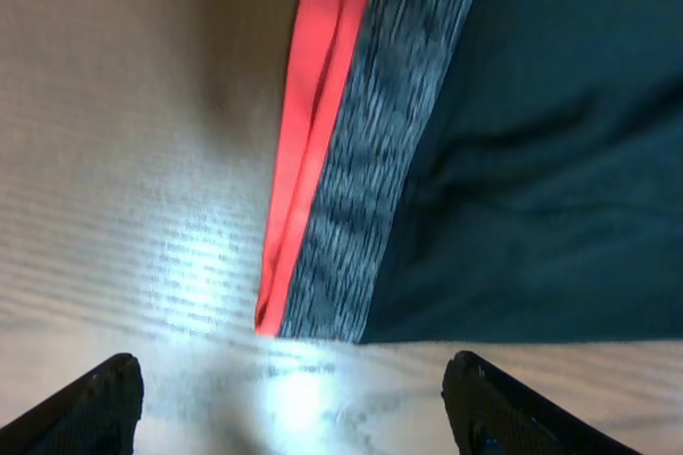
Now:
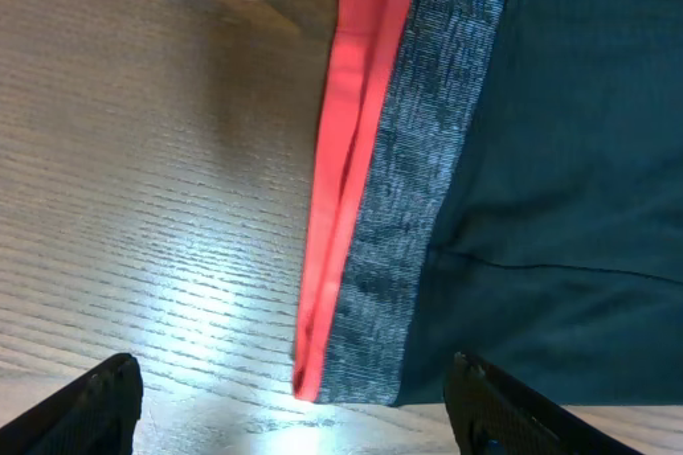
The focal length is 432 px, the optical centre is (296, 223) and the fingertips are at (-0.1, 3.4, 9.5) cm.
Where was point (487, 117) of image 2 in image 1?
[476, 29]
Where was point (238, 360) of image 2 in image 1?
[235, 304]
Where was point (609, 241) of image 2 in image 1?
[601, 171]
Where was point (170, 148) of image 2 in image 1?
[153, 80]
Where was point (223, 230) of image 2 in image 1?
[213, 168]
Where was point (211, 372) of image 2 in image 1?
[207, 317]
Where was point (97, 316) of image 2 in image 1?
[85, 263]
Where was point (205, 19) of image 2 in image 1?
out of view
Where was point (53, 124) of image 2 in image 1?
[25, 55]
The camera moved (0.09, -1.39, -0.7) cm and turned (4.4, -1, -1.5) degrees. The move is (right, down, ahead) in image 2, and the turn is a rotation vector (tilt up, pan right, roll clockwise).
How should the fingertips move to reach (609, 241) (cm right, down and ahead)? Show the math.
Same point in image 1: (601, 171)
Lens distortion: small
Corrected for the turn = (601, 171) rotated by (-4.4, 1, 1.5) degrees = (612, 212)
Shift in y = 212 − 241 = -29 px
Pixels from centre = 212 − 223 = -11 px
Depth = (focal length × move down − pixels from centre × move ahead) ÷ shift = (432 × (-1.39) − (-11) × (-0.7)) ÷ (-29) = (-600.48 − 7.7) ÷ (-29) = -608.18 ÷ (-29) = 21.0 cm
Right of the camera ≈ 15.4 cm
Down from the camera ≈ 0.9 cm
Offset = (right, down, depth) − fingertips = (15.4, 0.9, 21.0) − (-0.1, 3.4, 9.5) = (15.5, -2.5, 11.5) cm
Would the fingertips close on that exact spot? no
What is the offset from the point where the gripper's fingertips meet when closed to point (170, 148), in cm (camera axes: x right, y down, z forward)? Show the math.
Same point in image 1: (153, 80)
Lens distortion: small
Corrected for the turn = (153, 80) rotated by (-4.4, 1, 1.5) degrees = (168, 113)
Shift in y = 113 − 148 = -35 px
Pixels from centre = 113 − 223 = -110 px
Depth = (focal length × move down − pixels from centre × move ahead) ÷ shift = (432 × (-1.39) − (-110) × (-0.7)) ÷ (-35) = (-600.48 − 77) ÷ (-35) = -677.48 ÷ (-35) = 19.4 cm
Right of the camera = (x − centre x) × depth ÷ focal length = (170 − 296) × 19.4 ÷ 432 = -5.7 cm
Down from the camera = (y − centre y) × depth ÷ focal length = (148 − 223) × 19.4 ÷ 432 = -3.4 cm
Offset = (right, down, depth) − fingertips = (-5.7, -3.4, 19.4) − (-0.1, 3.4, 9.5) = (-5.6, -6.8, 9.9) cm
Would the fingertips close on that exact spot? no
